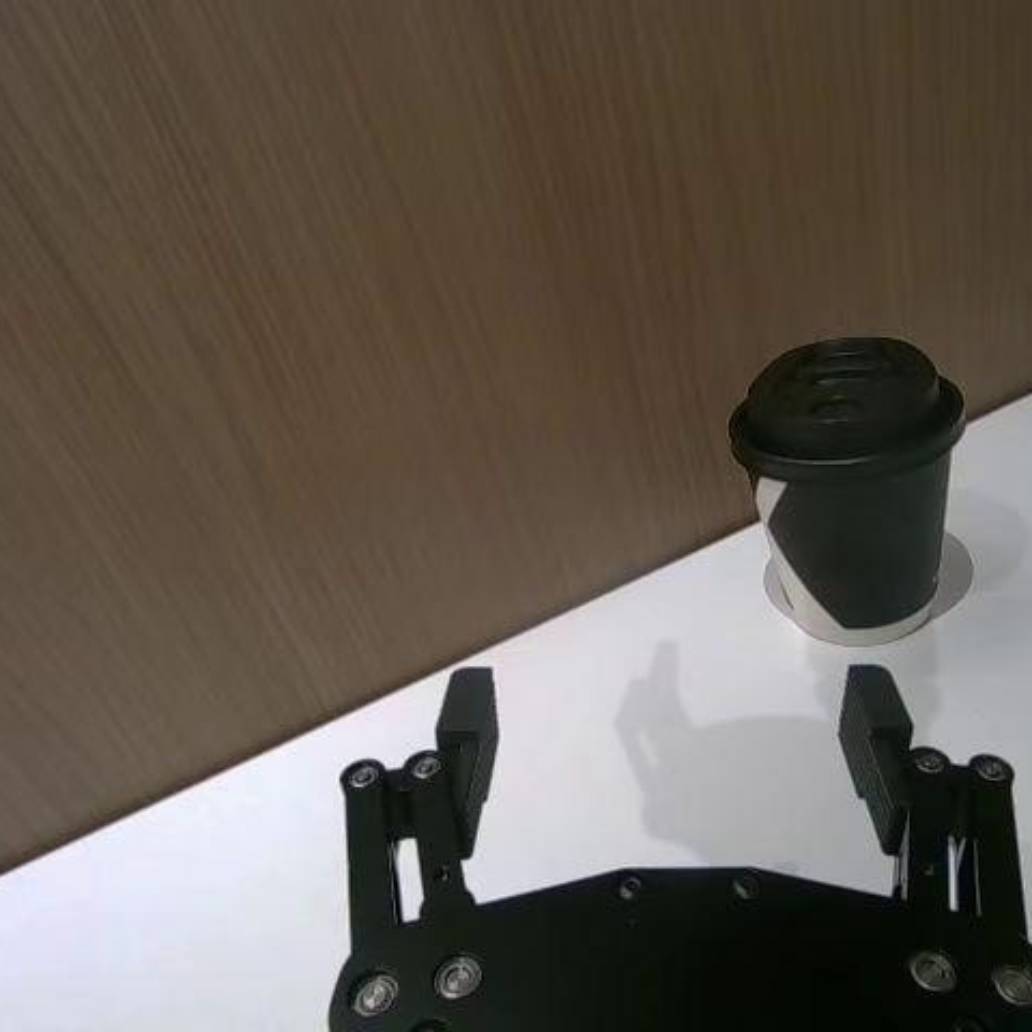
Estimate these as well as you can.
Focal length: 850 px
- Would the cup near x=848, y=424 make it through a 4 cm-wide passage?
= Nope
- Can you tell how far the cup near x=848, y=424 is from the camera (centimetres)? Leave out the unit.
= 29.6
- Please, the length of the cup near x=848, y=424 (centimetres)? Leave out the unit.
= 12.4
